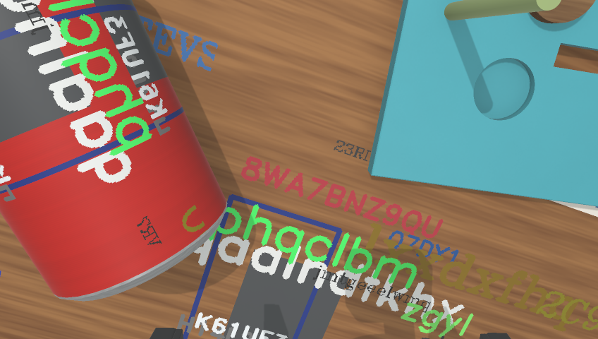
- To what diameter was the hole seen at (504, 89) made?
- about 28 millimeters
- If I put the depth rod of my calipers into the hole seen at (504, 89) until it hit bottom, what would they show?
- about 4 millimeters
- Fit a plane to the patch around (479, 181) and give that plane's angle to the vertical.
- about 90°
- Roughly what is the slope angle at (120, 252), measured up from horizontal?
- about 15°
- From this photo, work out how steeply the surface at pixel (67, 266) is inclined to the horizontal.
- about 15°
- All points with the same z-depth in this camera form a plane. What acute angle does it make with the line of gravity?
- about 73°
